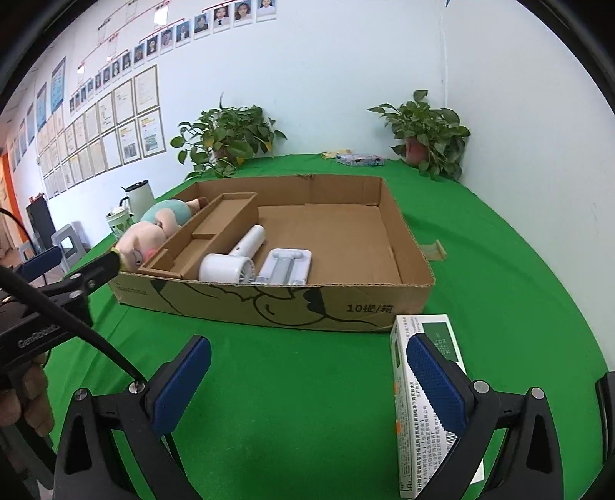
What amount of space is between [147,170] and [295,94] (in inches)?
46.19

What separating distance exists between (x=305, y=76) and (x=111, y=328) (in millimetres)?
1300

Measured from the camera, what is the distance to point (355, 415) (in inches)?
7.65

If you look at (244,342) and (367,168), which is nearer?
(244,342)

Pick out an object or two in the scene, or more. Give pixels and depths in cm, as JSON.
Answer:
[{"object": "plush pig", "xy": [148, 234], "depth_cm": 31.2}, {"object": "white hair dryer", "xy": [230, 265], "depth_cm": 30.2}, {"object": "white folding stand", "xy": [286, 267], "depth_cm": 34.6}, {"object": "green-and-white carton", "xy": [418, 423], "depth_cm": 14.7}, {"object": "cardboard tray", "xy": [292, 308], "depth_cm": 25.2}, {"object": "cardboard insert", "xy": [200, 239], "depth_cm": 39.0}]

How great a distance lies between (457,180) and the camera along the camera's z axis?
31.99 inches

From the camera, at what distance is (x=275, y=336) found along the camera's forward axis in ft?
0.904

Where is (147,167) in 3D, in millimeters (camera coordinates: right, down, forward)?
(-1166, -721, 1301)

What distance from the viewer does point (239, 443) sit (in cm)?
17.0

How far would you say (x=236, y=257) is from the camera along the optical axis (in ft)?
1.028

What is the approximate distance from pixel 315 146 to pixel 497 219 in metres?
0.974

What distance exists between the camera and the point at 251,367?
24.1 cm

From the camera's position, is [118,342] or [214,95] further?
[214,95]

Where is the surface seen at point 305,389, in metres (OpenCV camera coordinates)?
(-0.004, 0.127, 0.220)

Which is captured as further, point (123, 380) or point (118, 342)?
point (118, 342)

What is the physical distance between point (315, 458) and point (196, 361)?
0.528ft

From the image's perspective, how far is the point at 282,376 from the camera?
0.763ft

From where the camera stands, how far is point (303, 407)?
0.670 ft
